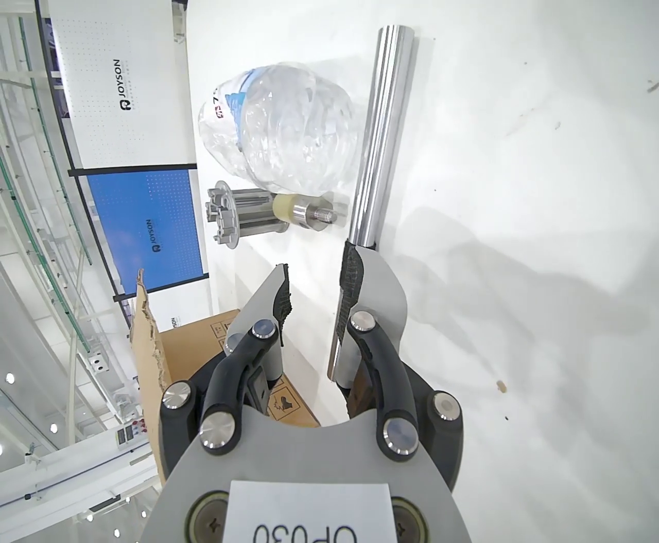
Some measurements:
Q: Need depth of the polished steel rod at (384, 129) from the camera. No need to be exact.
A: Roughly 0.1 m
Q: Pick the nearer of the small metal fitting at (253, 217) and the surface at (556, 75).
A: The surface at (556, 75)
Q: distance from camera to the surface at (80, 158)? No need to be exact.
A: Roughly 2.1 m
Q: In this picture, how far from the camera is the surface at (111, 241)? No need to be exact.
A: Roughly 2.5 m
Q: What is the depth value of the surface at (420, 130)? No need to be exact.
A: Roughly 0.1 m
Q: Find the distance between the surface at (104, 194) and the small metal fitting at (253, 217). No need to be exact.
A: Roughly 2.9 m
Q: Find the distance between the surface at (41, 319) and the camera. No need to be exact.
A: Roughly 3.5 m
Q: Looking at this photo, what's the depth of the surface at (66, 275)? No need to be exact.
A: Roughly 3.6 m
